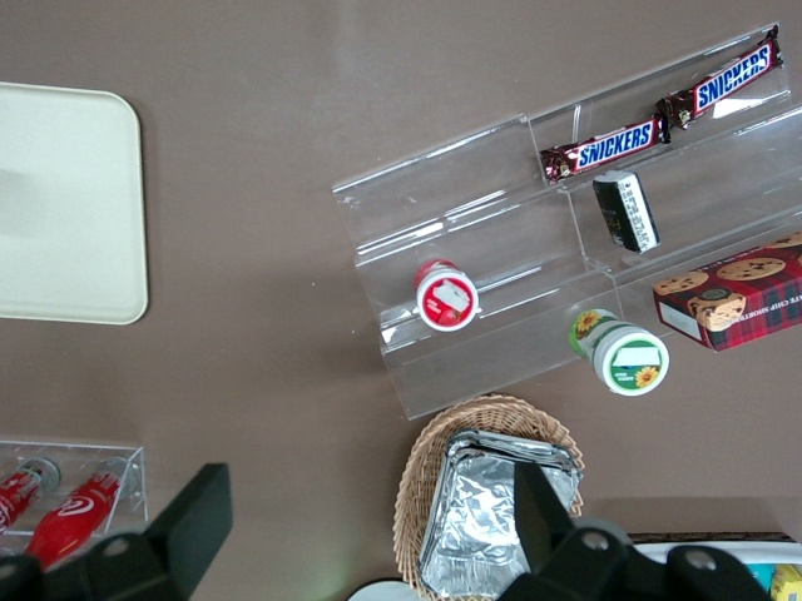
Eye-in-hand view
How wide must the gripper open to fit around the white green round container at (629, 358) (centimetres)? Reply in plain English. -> The white green round container at (629, 358): about 4.5 centimetres.
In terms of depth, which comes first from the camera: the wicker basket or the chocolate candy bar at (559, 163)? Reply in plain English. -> The chocolate candy bar is closest.
